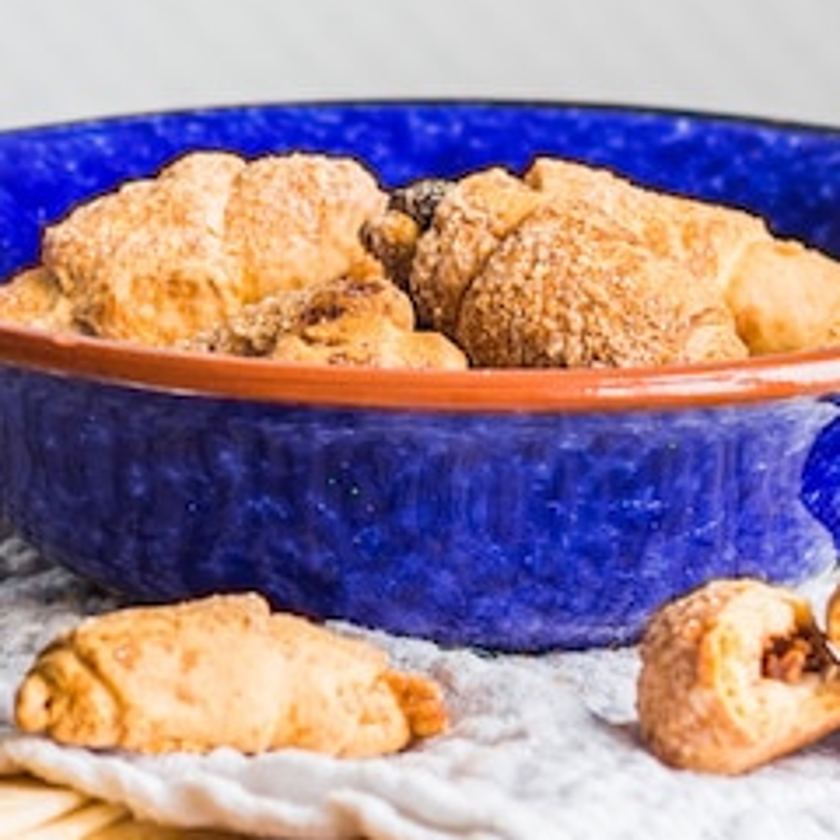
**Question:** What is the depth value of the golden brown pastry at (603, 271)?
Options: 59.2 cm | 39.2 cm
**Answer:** 59.2 cm

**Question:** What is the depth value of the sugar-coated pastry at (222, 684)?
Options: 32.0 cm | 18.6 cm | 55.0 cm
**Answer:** 55.0 cm

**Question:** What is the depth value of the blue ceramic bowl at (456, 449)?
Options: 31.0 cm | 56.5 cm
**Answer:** 56.5 cm

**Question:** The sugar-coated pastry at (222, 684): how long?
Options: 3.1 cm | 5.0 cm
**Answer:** 5.0 cm

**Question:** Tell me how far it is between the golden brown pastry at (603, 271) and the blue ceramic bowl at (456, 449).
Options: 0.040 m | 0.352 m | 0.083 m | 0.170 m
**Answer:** 0.040 m

